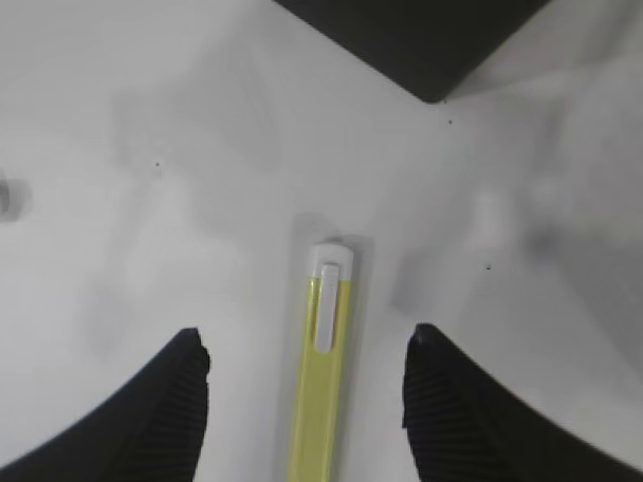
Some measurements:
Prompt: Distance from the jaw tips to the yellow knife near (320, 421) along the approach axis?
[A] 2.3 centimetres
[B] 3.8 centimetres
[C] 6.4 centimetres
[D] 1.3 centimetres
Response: B

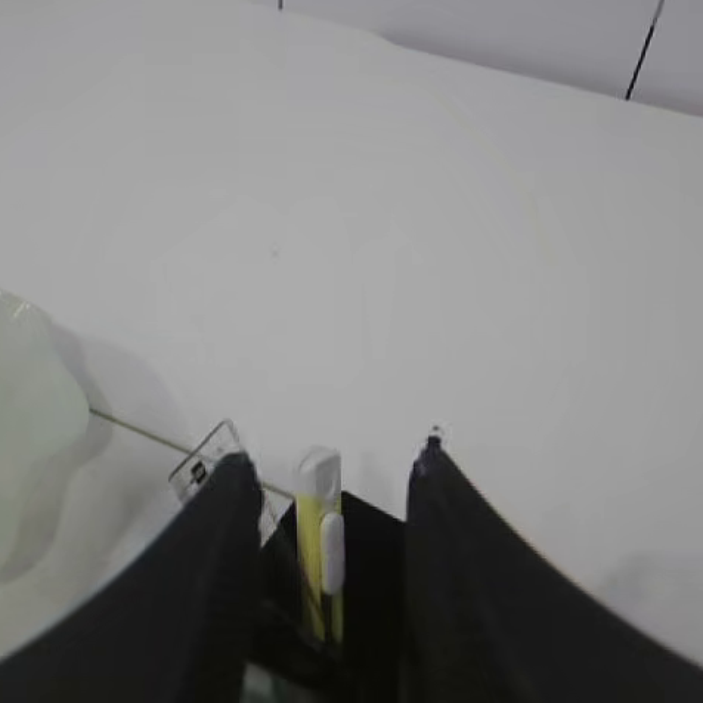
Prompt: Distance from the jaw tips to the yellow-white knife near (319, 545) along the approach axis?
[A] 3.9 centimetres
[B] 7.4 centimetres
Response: B

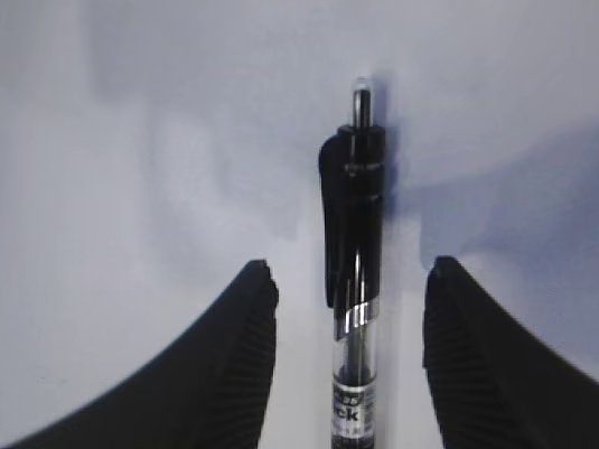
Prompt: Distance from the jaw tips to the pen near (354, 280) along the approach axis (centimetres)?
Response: 1.0 centimetres

